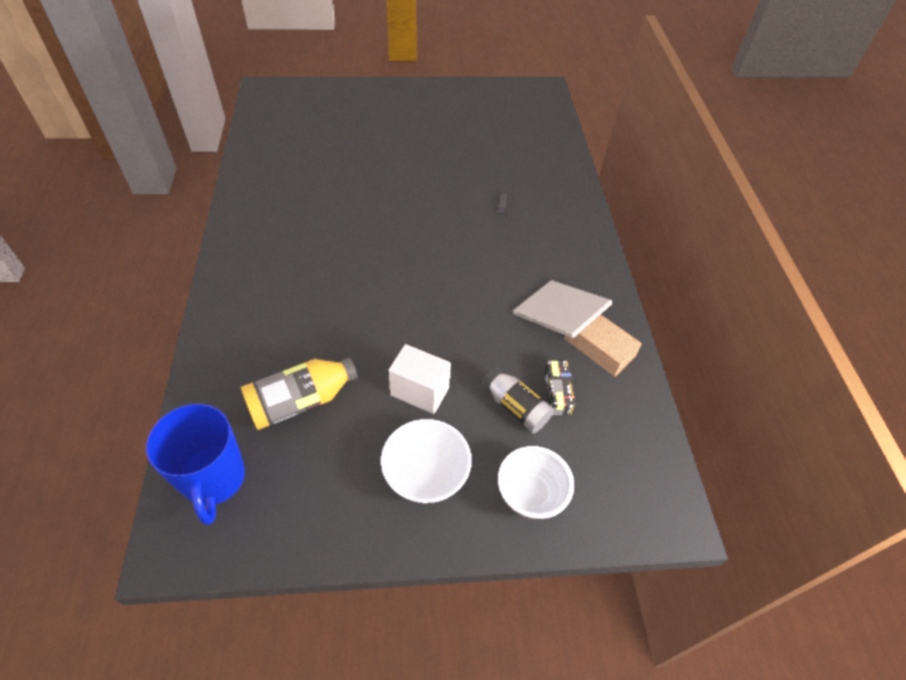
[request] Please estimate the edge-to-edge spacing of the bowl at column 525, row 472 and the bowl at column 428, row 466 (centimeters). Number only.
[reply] 3.6
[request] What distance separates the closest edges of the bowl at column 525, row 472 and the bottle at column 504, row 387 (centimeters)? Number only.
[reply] 3.4
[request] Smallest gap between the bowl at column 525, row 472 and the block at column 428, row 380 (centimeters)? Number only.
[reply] 12.3
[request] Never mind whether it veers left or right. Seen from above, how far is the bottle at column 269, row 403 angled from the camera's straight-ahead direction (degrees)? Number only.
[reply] 59
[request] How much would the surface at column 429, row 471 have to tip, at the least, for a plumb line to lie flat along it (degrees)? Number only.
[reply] 90
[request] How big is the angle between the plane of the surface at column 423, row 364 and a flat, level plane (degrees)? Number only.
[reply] 0
